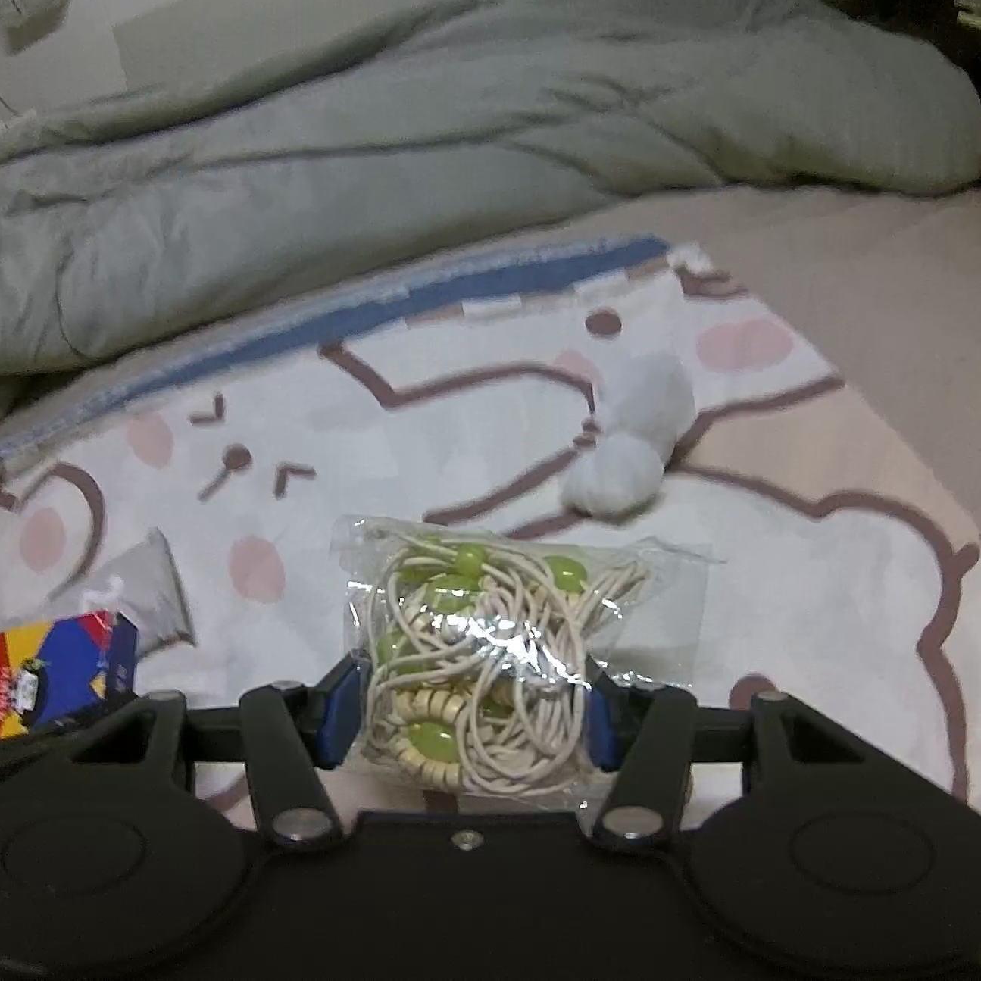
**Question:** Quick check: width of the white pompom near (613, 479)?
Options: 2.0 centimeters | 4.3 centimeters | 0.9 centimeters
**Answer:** 4.3 centimeters

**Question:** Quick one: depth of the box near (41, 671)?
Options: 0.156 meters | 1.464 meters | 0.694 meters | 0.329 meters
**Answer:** 0.156 meters

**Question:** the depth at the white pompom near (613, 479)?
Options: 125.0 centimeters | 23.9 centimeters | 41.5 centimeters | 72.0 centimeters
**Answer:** 23.9 centimeters

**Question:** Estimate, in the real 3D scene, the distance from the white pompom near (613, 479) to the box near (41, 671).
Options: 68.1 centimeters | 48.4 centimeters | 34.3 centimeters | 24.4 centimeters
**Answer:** 24.4 centimeters

